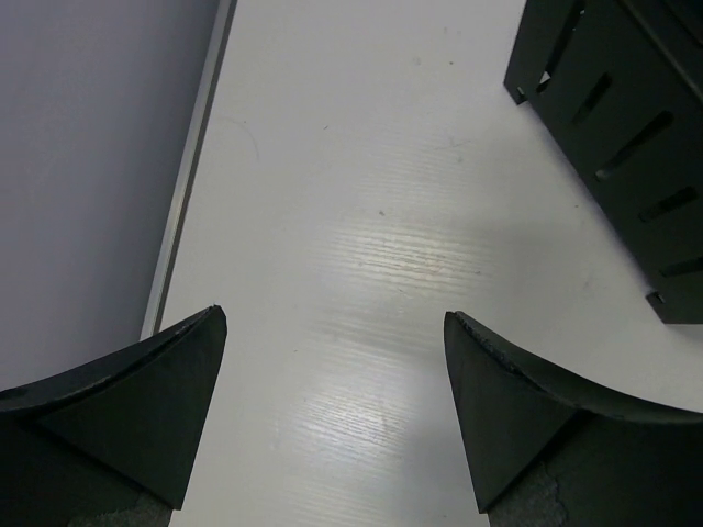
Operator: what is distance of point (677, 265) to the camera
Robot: roughly 219 millimeters
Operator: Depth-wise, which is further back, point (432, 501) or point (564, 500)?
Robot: point (432, 501)
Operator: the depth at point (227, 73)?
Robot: roughly 347 millimeters
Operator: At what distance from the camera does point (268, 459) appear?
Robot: roughly 301 millimeters
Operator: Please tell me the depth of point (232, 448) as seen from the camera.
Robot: roughly 308 millimeters
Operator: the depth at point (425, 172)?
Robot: roughly 303 millimeters
